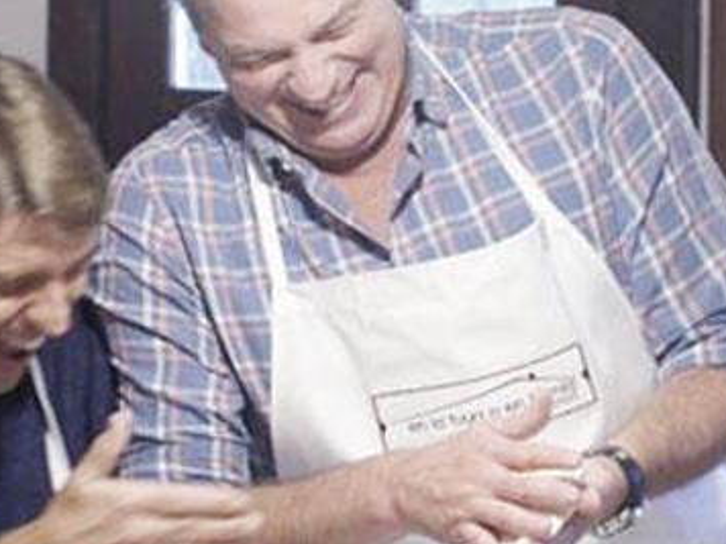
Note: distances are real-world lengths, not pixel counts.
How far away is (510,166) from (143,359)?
391 mm

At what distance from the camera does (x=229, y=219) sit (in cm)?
293

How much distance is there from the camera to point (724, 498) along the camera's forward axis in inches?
121

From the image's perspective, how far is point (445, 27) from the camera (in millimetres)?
3070

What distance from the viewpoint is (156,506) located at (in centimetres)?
257

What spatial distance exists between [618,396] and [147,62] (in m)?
1.94

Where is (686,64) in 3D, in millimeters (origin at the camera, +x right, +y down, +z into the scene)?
(429, -277, 4383)

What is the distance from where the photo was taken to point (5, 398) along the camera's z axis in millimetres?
2771

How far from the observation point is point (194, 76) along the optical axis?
4791mm

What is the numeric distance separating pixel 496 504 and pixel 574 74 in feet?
1.64

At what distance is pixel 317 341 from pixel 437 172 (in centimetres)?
20

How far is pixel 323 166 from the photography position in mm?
2941

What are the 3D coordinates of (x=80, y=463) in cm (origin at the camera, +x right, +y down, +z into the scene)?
(-23, 16, 272)

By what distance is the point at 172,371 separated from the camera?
9.35 ft

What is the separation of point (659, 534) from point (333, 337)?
0.35 metres

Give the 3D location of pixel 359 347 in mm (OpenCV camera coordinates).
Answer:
(-3, 66, 2913)

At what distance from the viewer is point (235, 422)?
291cm

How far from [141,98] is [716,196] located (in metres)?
1.90
